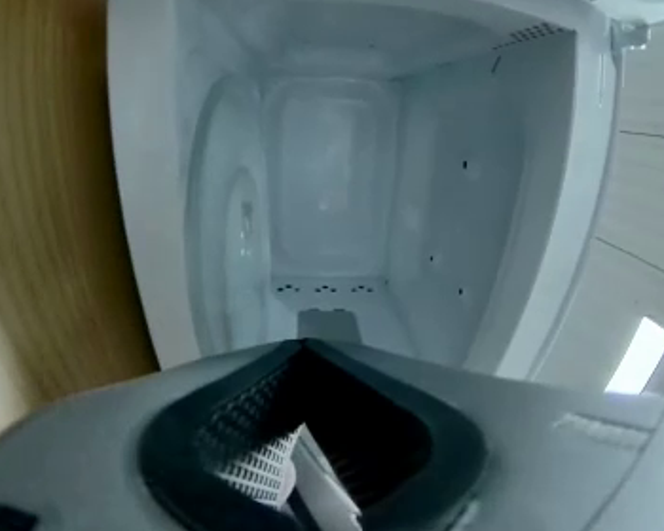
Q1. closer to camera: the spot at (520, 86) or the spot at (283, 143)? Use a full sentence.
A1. Comparing the spot at (520, 86) with the spot at (283, 143), the nearer to the camera is the spot at (520, 86).

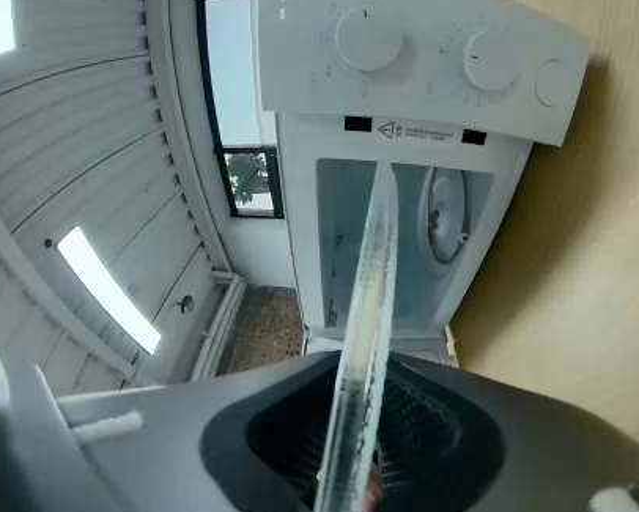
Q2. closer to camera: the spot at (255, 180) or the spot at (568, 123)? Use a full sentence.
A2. Comparing the spot at (255, 180) with the spot at (568, 123), the nearer to the camera is the spot at (568, 123).

